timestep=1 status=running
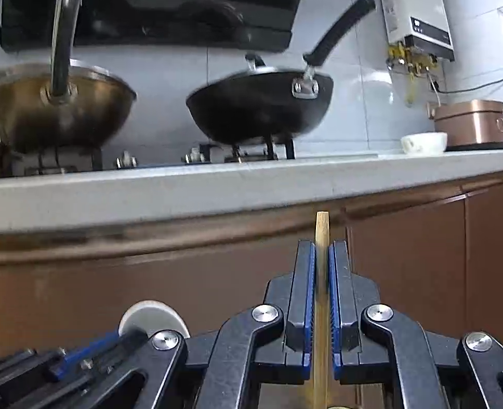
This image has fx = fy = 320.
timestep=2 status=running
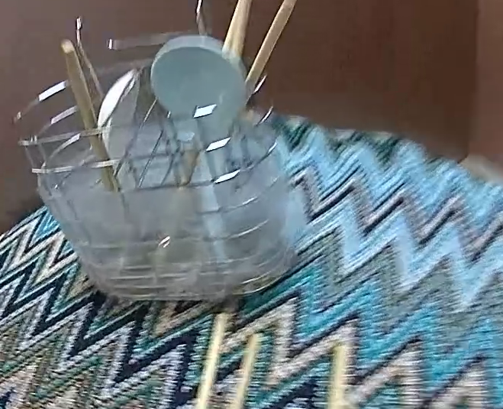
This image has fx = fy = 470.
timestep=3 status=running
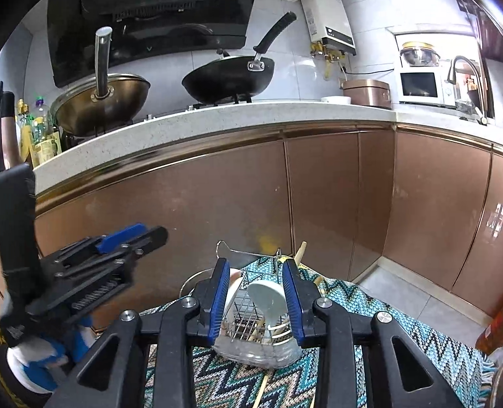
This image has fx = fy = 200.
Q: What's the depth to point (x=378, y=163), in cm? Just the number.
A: 63.6
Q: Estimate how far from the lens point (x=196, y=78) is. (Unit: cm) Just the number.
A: 51.4
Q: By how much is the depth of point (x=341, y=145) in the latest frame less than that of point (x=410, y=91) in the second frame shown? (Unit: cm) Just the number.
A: 28.0
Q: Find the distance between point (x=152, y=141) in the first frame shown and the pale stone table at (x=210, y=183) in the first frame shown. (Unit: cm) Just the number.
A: 59.9
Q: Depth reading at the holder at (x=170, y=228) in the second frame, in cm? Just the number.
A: 26.4
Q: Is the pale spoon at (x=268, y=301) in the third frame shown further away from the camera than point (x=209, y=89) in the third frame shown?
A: nope
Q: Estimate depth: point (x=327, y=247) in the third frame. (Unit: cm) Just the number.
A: 59.7
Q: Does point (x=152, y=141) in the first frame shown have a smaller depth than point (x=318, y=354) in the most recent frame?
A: nope
